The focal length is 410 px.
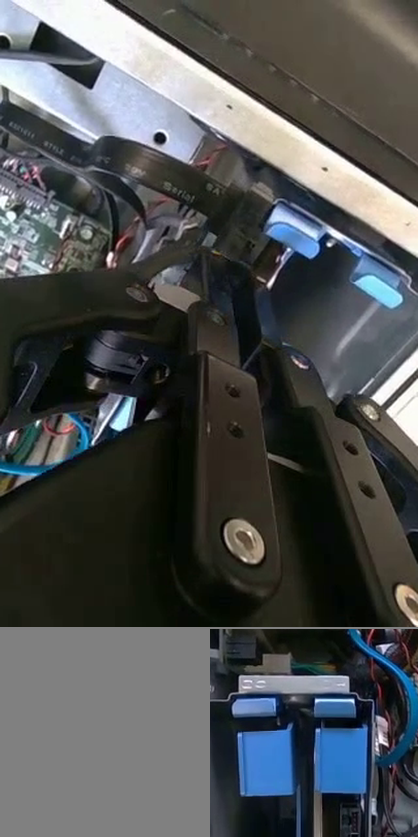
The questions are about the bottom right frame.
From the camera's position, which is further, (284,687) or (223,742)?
(223,742)

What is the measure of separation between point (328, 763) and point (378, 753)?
8.6 cm

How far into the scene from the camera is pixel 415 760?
30.2 centimetres

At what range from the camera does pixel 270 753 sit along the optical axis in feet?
0.539

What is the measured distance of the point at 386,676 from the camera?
0.779 ft

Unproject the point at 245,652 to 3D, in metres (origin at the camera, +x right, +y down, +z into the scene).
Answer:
(-0.030, -0.035, 0.183)

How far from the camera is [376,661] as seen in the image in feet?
0.666

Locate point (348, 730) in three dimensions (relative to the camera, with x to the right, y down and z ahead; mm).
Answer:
(14, -1, 163)

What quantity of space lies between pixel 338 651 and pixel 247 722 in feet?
0.464

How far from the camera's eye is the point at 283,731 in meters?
0.165

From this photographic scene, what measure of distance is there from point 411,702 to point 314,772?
6.1 cm

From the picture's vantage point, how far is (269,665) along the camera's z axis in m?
0.215

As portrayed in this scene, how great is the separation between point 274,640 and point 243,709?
11.6 centimetres

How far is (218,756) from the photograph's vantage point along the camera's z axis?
0.181m

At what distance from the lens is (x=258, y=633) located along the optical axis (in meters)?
0.216

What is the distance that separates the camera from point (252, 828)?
10.20 inches

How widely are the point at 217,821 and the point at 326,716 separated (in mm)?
73

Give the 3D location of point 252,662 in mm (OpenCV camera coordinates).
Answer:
(-28, -32, 189)

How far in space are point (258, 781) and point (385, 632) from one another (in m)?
0.143
